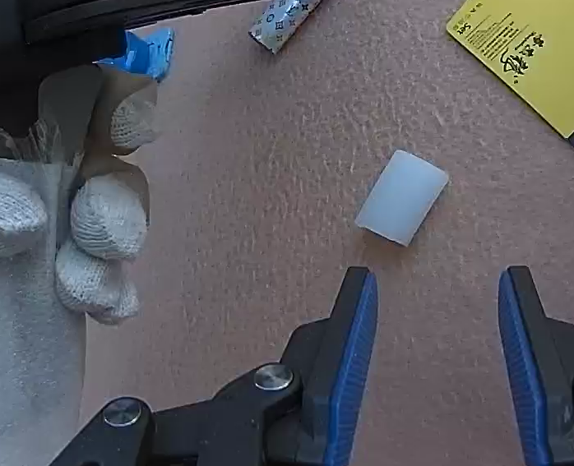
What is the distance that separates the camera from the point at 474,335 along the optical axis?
0.490 feet

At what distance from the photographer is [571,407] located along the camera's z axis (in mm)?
71

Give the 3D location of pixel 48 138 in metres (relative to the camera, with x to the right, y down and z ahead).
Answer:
(-0.070, -0.023, 0.133)

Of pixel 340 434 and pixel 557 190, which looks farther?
pixel 557 190

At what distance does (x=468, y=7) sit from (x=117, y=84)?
5.10 inches

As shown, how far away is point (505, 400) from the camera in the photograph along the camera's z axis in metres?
0.139

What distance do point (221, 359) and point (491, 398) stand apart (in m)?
0.114

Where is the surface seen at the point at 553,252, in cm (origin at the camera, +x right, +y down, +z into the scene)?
(7.9, 0.8, 13.8)

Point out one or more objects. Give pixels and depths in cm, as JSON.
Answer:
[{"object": "white cap", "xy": [403, 196], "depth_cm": 16.3}]

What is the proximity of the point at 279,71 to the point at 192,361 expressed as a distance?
5.39 inches

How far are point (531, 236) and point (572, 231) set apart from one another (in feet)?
0.043

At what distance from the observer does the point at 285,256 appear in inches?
7.93

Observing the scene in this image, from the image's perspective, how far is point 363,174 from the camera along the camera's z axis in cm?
18.5

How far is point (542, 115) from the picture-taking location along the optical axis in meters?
0.145

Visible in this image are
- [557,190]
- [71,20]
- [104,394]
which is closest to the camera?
[71,20]

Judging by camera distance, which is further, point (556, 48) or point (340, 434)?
point (556, 48)

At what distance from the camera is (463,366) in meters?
0.150

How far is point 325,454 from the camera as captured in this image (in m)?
0.074
